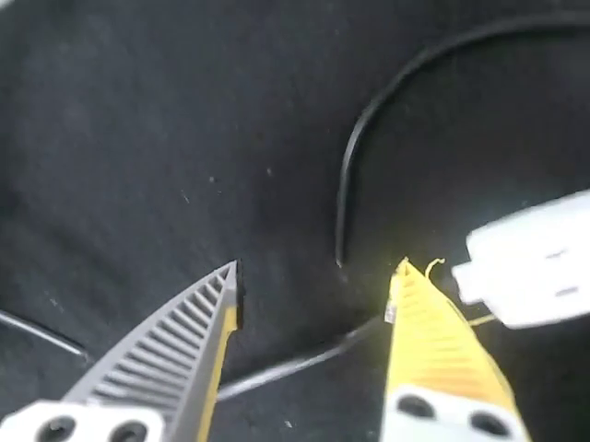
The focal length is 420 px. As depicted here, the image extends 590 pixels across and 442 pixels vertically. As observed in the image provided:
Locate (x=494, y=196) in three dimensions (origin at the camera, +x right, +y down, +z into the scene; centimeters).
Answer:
(6.8, -0.6, 13.5)

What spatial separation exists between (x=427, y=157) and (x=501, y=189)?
26 mm

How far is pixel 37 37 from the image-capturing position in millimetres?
139

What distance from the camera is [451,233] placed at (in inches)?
5.43

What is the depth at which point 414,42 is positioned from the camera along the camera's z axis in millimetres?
131

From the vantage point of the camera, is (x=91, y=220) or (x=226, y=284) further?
(x=91, y=220)

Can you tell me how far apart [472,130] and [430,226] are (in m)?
0.033

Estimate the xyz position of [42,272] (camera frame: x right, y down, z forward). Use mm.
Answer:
(-86, 20, 150)

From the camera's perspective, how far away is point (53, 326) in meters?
0.153

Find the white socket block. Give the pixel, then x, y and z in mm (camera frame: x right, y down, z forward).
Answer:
(530, 262), at (72, 14, 123)

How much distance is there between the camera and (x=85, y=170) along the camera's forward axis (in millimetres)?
144

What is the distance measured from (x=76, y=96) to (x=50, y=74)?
0.011 m

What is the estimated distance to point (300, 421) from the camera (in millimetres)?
152

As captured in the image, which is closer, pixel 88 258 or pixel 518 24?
pixel 518 24

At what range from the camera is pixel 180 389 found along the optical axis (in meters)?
0.082

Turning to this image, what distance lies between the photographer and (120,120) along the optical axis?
141 millimetres

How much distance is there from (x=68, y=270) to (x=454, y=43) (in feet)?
0.489

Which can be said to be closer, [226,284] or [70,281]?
[226,284]
